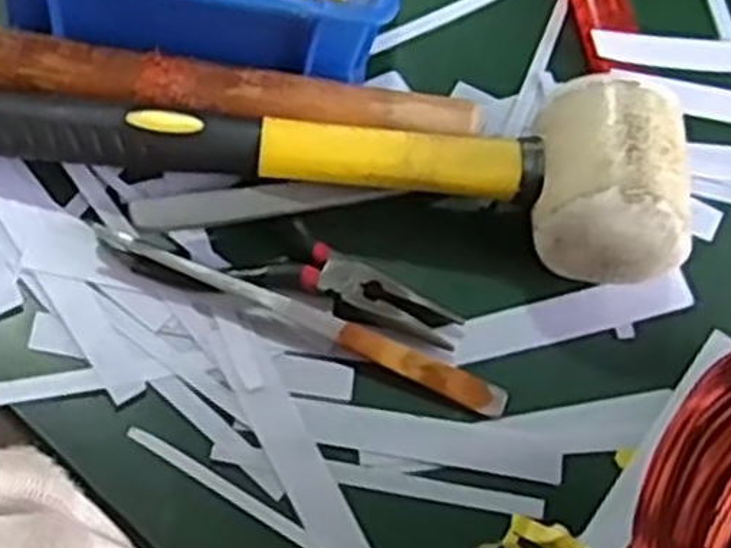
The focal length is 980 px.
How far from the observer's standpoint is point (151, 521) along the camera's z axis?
0.993 ft

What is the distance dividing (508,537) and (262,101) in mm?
169

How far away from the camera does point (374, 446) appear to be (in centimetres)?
33.0

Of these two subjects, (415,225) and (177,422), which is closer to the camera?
(177,422)

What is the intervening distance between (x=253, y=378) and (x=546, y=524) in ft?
0.346

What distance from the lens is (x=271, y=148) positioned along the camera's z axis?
337 mm

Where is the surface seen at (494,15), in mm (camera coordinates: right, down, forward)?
(50, -106, 412)

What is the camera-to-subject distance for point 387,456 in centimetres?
33.0

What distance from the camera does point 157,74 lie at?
0.346 meters

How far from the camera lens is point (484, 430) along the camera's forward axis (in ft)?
1.116

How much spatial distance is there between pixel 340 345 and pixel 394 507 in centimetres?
5.6

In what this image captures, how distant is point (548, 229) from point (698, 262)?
76 millimetres

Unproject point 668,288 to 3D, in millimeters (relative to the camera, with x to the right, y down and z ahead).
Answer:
(106, 5, 373)

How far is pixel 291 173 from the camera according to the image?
0.341 meters

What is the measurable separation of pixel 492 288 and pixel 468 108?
0.215 feet

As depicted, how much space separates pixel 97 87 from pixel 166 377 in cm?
10.9

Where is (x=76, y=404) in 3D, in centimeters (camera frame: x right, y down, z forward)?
(-9.5, 4.3, 31.2)

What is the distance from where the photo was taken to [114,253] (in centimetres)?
33.7

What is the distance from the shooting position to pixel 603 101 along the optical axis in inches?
13.47
